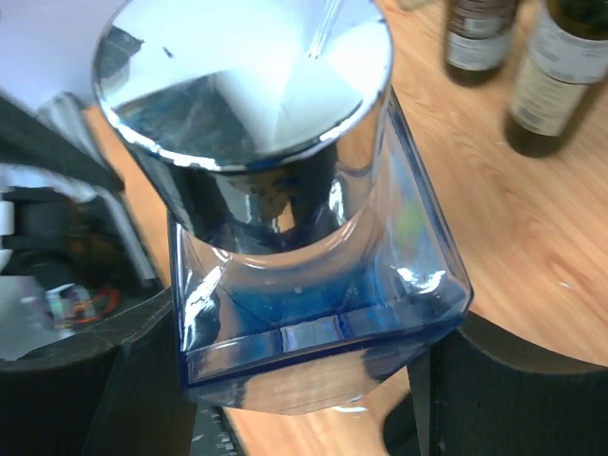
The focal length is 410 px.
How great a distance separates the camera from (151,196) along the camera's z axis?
21.46 inches

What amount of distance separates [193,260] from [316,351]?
32 millimetres

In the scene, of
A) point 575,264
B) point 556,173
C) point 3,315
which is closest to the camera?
point 575,264

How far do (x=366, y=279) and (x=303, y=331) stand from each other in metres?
0.016

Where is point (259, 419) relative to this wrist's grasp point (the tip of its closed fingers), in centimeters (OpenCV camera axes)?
(-4.7, 17.6, 26.8)

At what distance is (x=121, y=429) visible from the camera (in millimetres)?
76

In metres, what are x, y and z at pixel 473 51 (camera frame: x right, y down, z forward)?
(0.177, -0.184, 0.413)

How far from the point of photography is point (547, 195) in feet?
1.345

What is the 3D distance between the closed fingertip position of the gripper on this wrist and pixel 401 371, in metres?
0.289

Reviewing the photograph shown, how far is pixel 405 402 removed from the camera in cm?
37.3

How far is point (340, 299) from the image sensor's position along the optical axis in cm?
7.8

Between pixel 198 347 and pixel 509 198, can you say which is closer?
pixel 198 347

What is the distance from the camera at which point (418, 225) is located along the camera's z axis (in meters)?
0.084

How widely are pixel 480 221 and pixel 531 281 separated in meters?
0.077

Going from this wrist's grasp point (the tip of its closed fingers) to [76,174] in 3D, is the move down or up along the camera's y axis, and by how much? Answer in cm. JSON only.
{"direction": "up", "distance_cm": 3.5}

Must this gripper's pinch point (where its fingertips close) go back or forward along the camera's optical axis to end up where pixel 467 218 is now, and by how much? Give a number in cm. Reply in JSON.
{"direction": "forward", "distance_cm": 27.6}

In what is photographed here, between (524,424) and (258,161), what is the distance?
0.051 m

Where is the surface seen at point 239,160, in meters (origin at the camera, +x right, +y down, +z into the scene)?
(-0.008, -0.009, 0.052)

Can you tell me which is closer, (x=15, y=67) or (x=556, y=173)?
(x=556, y=173)

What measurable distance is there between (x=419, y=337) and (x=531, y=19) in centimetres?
55.1

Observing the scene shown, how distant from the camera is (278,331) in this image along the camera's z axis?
75 millimetres

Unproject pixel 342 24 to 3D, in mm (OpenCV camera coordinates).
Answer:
(6, -30, 59)

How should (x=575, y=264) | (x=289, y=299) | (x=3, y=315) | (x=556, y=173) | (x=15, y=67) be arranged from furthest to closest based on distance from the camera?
(x=15, y=67) → (x=3, y=315) → (x=556, y=173) → (x=575, y=264) → (x=289, y=299)

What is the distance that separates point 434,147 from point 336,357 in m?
0.427

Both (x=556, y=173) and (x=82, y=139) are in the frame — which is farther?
(x=82, y=139)

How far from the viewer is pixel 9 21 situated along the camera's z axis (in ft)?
1.779

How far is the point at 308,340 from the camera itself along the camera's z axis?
0.074 metres
